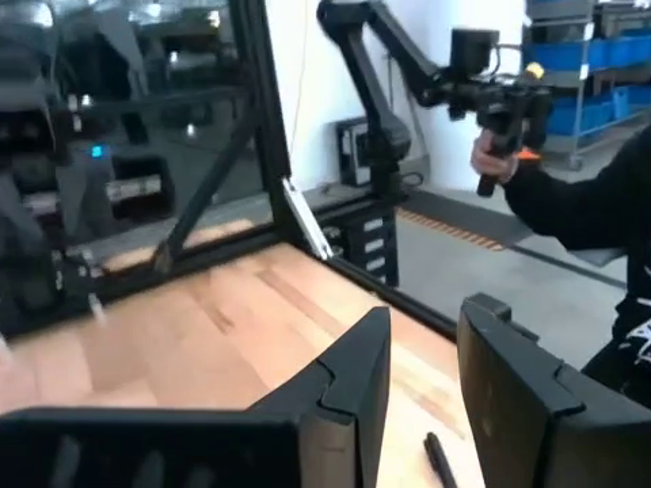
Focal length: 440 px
The remaining forward travel before the fingers are even with the black pen at (440, 465) is 173 millimeters.
Relative to the end effector, the black pen at (440, 465) falls on the right.
Per the wrist feed, pointing the jaws at the black pen at (440, 465) needs a move down.
